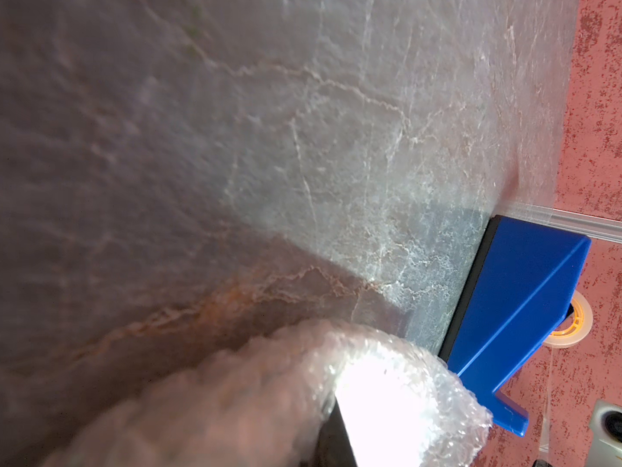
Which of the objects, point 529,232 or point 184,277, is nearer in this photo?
point 184,277

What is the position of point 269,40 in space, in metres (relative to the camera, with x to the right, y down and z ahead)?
(-0.009, -0.039, 0.064)

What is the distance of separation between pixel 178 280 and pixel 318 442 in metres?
0.05

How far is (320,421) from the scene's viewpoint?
7.6 cm

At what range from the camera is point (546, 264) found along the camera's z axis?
8.43 inches

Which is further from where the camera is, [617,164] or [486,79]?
[617,164]

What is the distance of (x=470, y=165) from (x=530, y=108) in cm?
13.6

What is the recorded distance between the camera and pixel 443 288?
203mm

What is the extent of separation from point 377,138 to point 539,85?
0.25 metres

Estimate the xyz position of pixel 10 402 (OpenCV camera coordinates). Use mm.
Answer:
(-48, 26, 48)

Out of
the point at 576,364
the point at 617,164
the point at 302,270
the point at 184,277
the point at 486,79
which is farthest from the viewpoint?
the point at 576,364

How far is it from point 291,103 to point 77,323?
0.06 meters

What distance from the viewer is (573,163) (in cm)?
50.4

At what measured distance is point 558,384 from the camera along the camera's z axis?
58.0 cm

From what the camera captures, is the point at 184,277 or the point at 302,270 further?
the point at 302,270

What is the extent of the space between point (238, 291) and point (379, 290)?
76 millimetres

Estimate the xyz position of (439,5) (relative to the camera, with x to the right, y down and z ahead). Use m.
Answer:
(0.048, -0.080, 0.109)

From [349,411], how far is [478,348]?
18.0 centimetres

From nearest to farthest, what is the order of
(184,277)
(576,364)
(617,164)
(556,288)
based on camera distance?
(184,277) < (556,288) < (617,164) < (576,364)

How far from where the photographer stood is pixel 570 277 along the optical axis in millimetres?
206

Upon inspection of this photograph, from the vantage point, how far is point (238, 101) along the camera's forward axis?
0.205ft

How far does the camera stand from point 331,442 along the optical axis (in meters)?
0.07

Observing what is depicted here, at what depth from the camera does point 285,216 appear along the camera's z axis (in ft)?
0.26
